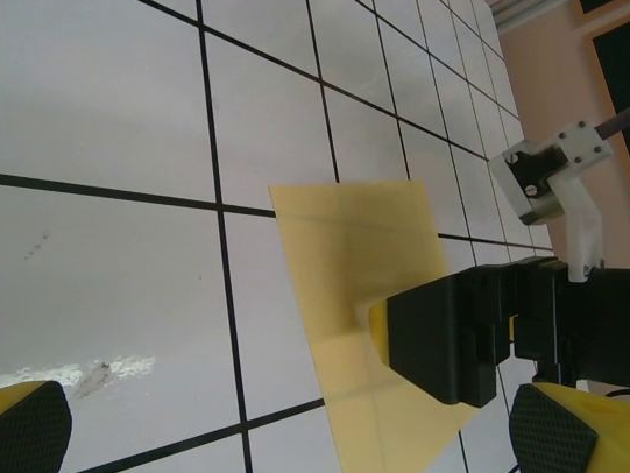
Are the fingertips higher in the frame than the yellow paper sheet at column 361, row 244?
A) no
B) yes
A)
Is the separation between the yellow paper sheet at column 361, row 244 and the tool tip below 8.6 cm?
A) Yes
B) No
B)
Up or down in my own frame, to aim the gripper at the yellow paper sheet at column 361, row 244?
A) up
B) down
B)
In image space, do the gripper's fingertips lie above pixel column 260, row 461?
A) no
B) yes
B)
